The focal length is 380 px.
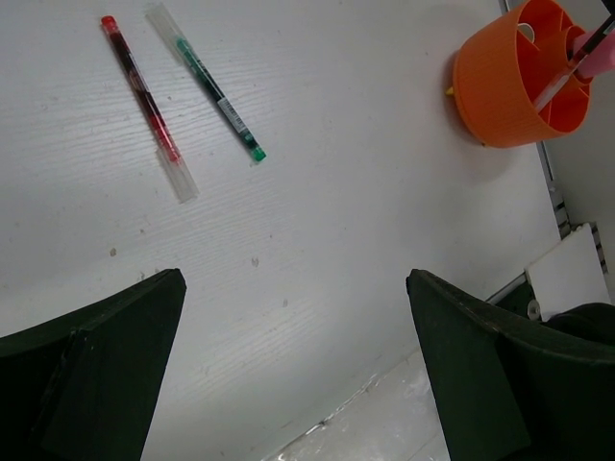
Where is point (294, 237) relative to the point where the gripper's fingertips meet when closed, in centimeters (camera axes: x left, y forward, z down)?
(0.8, 19.0, -1.5)

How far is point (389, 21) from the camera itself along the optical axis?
0.413 meters

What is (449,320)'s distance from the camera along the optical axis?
10.9 cm

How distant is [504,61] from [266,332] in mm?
353

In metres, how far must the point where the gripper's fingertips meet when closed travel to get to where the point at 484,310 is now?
0.073

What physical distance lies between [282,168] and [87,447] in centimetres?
27.4

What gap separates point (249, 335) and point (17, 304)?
0.527 ft

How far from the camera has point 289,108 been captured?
13.55 inches

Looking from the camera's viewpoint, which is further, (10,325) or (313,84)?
(313,84)

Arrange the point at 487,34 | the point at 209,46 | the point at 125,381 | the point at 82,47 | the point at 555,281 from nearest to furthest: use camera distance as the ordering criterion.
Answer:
1. the point at 125,381
2. the point at 82,47
3. the point at 209,46
4. the point at 487,34
5. the point at 555,281

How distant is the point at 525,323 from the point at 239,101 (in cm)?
29.0

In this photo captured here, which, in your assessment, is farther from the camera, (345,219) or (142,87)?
(345,219)

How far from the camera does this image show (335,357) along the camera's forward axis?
0.354m

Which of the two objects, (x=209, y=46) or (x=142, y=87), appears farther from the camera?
(x=209, y=46)

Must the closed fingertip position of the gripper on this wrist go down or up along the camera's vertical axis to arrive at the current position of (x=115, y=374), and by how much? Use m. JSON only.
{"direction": "down", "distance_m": 0.020}

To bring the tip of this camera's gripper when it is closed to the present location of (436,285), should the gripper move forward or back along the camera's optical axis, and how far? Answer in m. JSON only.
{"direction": "back", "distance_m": 0.028}

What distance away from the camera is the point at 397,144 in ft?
1.338

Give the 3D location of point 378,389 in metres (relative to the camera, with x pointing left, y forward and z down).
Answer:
(-0.068, 0.375, 0.154)

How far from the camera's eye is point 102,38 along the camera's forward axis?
0.887 feet

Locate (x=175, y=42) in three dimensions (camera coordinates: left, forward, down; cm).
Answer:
(10.7, 29.6, -15.3)

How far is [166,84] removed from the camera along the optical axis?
291mm

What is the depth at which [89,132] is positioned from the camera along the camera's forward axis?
26.3 centimetres

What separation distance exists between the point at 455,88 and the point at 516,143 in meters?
0.095

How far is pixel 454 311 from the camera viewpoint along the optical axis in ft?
0.346

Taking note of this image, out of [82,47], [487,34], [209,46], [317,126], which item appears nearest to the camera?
[82,47]

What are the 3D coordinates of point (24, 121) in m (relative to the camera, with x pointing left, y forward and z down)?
(0.188, 0.245, -0.075)

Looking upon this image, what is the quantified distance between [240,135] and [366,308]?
203 mm
